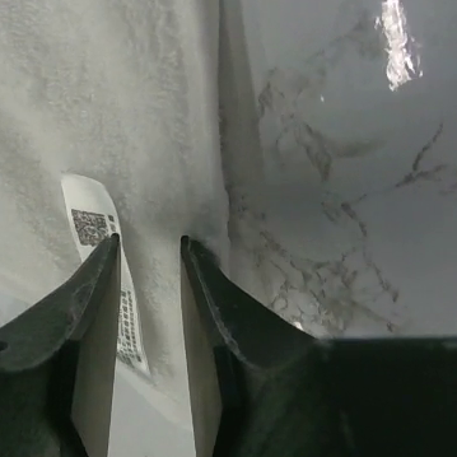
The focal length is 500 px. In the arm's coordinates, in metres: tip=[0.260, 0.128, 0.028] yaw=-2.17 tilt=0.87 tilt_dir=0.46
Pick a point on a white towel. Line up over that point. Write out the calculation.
White towel: pixel (37, 8)
Going straight down, the gripper lands at: (177, 235)
Gap right in the picture ≈ -0.063 m
Gap up in the picture ≈ 0.062 m
Picture right, in the arm's axes = (cos(yaw), sin(yaw)) = (cos(-2.17), sin(-2.17)) = (-0.564, -0.826)
Picture up, in the arm's axes = (-sin(yaw), cos(yaw)) = (0.826, -0.564)
Move = gap right × picture right + gap up × picture up = -0.063 × (-0.564, -0.826) + 0.062 × (0.826, -0.564) = (0.087, 0.017) m
Target = tip + move = (0.260, 0.128) + (0.087, 0.017) = (0.347, 0.145) m
Distance to move = √(0.087² + 0.017²) = 0.089 m
Lined up to begin with (within 0.02 m)? 0.089 ≥ 0.02, so no
